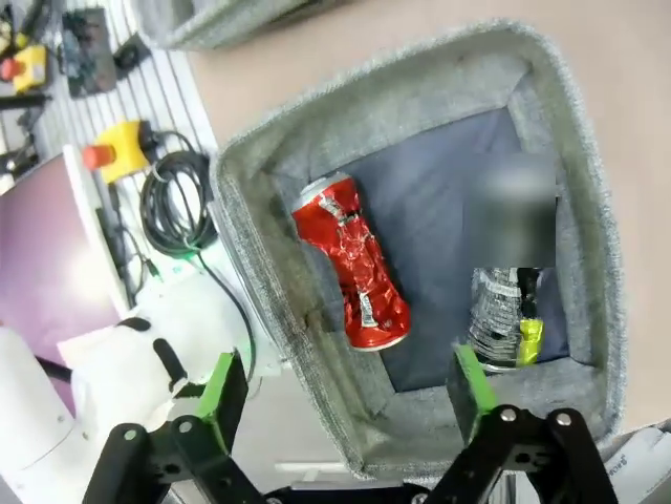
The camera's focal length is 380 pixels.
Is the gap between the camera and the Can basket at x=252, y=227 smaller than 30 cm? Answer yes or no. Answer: Yes
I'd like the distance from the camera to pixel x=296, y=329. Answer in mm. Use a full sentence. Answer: Relative to the camera, pixel x=296, y=329 sits at a depth of 266 mm.
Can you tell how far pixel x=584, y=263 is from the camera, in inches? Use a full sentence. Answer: The camera sees pixel x=584, y=263 at a depth of 9.2 in.
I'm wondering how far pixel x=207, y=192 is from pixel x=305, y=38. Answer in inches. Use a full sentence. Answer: As the crow flies, pixel x=305, y=38 to pixel x=207, y=192 is 10.5 in.
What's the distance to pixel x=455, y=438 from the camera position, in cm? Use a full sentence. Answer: Pixel x=455, y=438 lies at roughly 27.9 cm from the camera.
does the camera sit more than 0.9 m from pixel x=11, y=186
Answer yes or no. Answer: No
